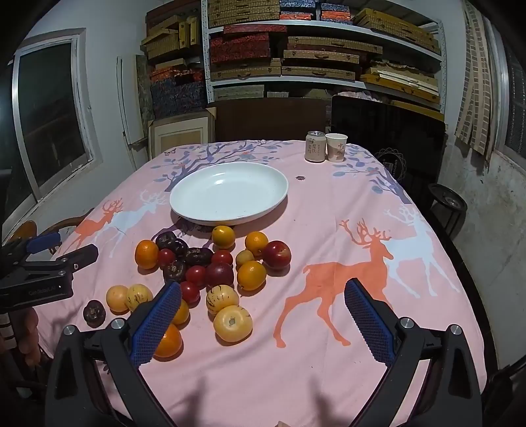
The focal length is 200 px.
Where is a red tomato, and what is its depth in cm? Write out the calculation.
Pixel: (222, 255)
Edges: (212, 255), (232, 257)
Size in pixels = sqrt((232 - 212)^2 + (257 - 255)^2) = 20 px
True size: about 3.0 cm
Depth = focal length * true size / size in pixels = 200 * 3.0 / 20 = 30.0 cm
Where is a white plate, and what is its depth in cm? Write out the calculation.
Pixel: (232, 193)
Edges: (170, 204), (288, 184)
Size in pixels = sqrt((288 - 170)^2 + (204 - 184)^2) = 120 px
True size: about 25.3 cm
Depth = focal length * true size / size in pixels = 200 * 25.3 / 120 = 42.2 cm
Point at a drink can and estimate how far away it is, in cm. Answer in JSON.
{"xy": [315, 141], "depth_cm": 56.3}
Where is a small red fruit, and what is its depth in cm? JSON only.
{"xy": [190, 291], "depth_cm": 23.7}
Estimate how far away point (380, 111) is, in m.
1.081
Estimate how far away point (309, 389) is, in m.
0.151
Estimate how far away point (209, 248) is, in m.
0.332
